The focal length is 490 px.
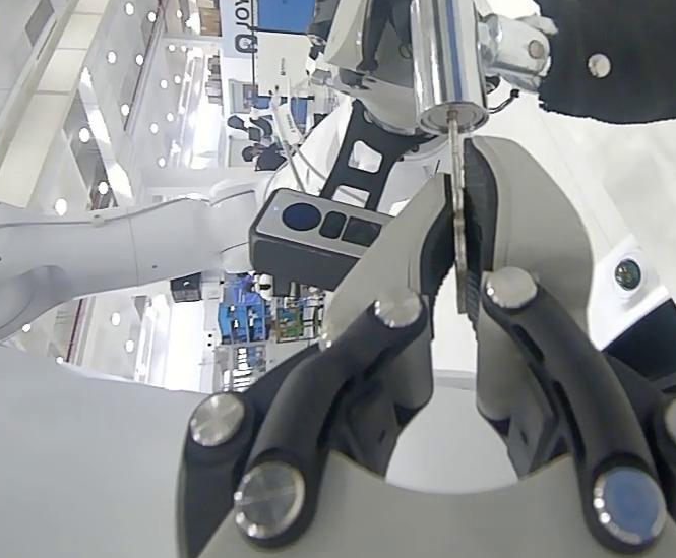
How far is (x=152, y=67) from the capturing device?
5.50 m

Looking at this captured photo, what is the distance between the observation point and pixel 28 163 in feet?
15.42

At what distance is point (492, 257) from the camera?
9.8 centimetres

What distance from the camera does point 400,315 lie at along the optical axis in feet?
0.28

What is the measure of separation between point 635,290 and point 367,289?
0.72 metres

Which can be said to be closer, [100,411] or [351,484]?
[351,484]

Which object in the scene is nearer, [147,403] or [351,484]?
[351,484]

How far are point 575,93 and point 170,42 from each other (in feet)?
20.57

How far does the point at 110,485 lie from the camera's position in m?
0.41

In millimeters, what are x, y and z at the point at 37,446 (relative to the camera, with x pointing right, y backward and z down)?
(-202, -393, 111)

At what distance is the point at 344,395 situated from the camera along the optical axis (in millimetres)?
80

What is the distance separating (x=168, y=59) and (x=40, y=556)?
6.05 metres

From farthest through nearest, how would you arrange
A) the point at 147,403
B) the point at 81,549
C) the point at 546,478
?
the point at 147,403 → the point at 81,549 → the point at 546,478

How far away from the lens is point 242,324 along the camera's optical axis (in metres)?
4.62

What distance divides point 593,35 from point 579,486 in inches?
5.57

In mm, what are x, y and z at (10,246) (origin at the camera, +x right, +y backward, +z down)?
(-302, -507, -32)

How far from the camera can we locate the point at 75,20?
5158 mm

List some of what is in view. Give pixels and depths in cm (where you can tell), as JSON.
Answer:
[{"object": "chrome lock cylinder", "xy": [443, 43], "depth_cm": 12.3}, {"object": "key", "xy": [456, 160]}]
